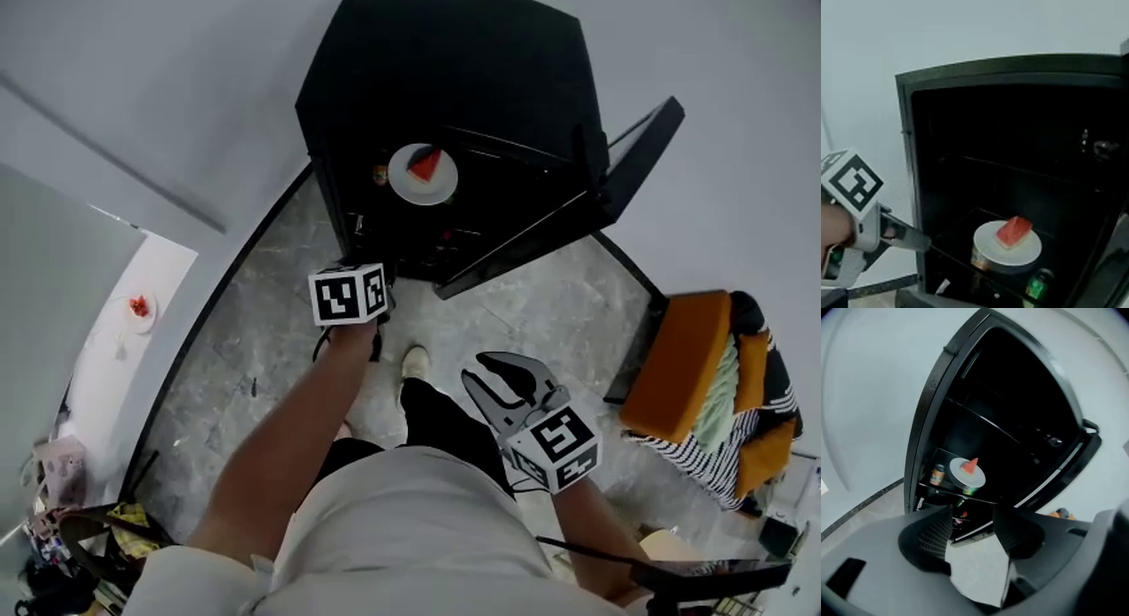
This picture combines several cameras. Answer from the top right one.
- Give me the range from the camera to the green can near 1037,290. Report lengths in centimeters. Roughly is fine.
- approx. 54 cm
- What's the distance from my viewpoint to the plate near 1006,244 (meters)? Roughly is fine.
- approx. 0.50 m
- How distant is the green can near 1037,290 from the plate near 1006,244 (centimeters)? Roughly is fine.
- approx. 18 cm
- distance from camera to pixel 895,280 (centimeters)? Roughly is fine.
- approx. 101 cm
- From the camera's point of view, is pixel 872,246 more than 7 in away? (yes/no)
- yes
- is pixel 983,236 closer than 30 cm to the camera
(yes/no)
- no
